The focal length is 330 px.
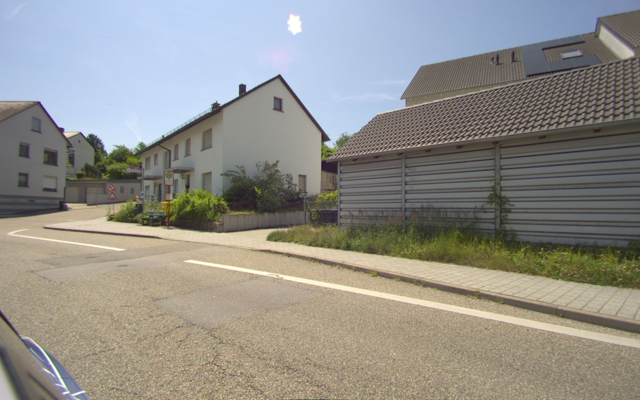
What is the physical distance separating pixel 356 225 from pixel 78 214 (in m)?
32.4

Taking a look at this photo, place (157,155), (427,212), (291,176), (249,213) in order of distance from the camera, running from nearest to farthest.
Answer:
(427,212) < (249,213) < (291,176) < (157,155)

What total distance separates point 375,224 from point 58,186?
3974cm

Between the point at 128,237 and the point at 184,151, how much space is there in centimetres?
1152

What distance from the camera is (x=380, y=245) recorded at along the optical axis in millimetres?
8640

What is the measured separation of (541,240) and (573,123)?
2.43 m

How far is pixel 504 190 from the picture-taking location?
7753mm

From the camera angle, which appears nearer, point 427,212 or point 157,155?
point 427,212

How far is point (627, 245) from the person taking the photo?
20.4ft

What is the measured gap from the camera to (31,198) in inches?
1278

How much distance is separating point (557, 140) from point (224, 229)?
1245 centimetres

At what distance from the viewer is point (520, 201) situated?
755cm

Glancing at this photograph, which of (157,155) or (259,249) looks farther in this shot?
(157,155)

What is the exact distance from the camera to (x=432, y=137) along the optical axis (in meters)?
8.99

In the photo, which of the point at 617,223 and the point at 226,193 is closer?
the point at 617,223

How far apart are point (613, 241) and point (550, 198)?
4.28ft

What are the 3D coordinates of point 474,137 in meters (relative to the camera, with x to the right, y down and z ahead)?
(3.75, -1.40, 7.81)

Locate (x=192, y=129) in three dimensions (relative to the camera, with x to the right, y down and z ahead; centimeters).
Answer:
(-863, -475, 2343)

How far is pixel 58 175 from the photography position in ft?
118

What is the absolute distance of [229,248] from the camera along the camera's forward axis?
10624 millimetres

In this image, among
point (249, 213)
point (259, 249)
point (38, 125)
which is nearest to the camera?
point (259, 249)

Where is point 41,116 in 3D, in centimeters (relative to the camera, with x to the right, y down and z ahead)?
(-2768, -805, 3363)

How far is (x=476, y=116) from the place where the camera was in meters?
9.09
